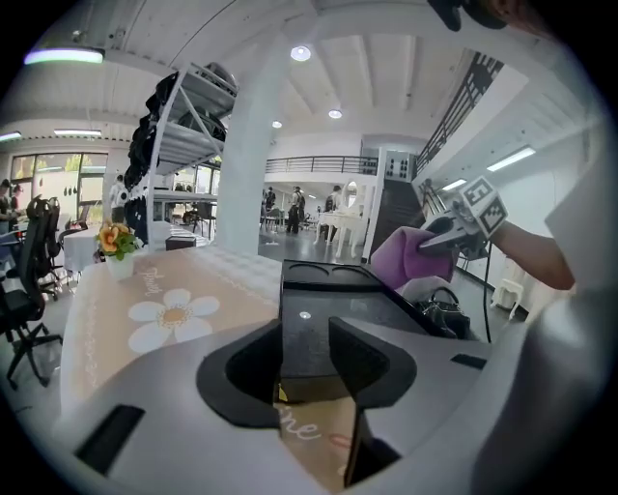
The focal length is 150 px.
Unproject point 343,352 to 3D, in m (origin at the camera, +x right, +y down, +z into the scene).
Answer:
(0.023, 0.064, 0.077)

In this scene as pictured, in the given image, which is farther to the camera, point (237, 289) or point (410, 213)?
point (410, 213)

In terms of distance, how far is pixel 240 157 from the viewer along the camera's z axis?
79.8 centimetres

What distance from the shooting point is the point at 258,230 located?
3.564ft

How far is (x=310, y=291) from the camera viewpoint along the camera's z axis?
23.8 cm

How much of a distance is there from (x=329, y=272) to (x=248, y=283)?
0.679 feet

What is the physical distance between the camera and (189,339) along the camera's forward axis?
0.520 ft

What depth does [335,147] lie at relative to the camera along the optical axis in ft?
14.353

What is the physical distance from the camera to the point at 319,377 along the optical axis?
98 mm

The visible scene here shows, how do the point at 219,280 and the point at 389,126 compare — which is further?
the point at 389,126

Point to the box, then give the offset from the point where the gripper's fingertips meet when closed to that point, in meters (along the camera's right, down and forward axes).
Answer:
(306,373), offset (-0.007, 0.051, -0.010)

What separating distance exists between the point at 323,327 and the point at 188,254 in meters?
0.567

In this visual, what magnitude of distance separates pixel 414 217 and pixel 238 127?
3849mm

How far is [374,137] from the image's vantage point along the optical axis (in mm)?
3820

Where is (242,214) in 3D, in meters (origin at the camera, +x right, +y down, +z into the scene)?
(-0.430, -0.233, 0.943)

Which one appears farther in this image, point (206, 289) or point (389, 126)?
point (389, 126)

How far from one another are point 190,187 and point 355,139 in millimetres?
5878

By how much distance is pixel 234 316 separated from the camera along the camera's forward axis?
0.756 ft
